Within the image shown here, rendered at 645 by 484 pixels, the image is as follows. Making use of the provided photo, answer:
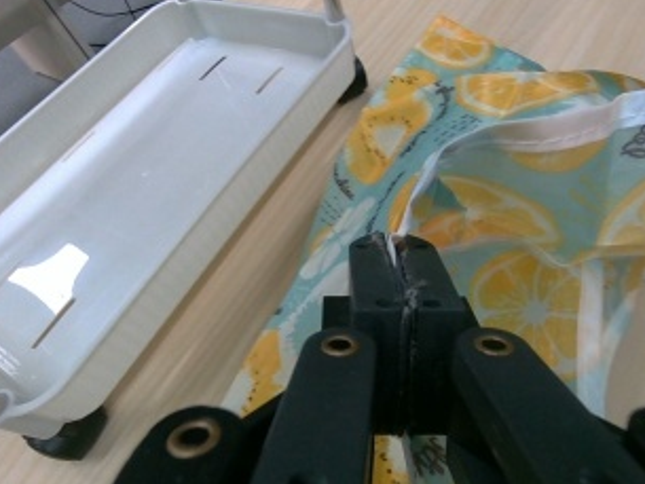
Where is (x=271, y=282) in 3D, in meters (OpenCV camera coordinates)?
(-0.033, 0.027, 0.309)

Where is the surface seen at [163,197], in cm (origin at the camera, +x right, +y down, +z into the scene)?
(-11.4, -3.2, 34.0)

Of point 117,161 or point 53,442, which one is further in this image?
point 117,161

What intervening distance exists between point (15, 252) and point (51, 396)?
158 mm

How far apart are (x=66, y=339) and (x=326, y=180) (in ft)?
0.65

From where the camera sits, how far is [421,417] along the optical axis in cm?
8.5

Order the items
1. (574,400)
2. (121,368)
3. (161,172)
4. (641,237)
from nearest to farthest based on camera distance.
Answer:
(574,400)
(641,237)
(121,368)
(161,172)

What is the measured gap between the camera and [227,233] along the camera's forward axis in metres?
0.28

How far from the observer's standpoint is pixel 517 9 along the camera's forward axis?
16.13 inches

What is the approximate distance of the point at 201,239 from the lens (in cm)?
26.8

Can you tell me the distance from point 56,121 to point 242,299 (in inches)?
8.43

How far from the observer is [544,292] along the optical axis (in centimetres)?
22.0

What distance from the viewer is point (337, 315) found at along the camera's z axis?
0.10 m

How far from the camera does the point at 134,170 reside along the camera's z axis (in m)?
0.36

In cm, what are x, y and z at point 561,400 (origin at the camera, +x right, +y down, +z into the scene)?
(3.2, 2.1, 6.0)

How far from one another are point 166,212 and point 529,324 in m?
0.25

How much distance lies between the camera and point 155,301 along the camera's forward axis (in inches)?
9.99

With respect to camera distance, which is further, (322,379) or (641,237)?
(641,237)

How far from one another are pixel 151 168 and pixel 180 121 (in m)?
0.05

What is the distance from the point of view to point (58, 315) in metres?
0.30

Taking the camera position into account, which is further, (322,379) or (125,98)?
(125,98)

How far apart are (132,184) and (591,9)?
41.4cm

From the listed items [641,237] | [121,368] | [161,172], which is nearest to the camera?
[641,237]
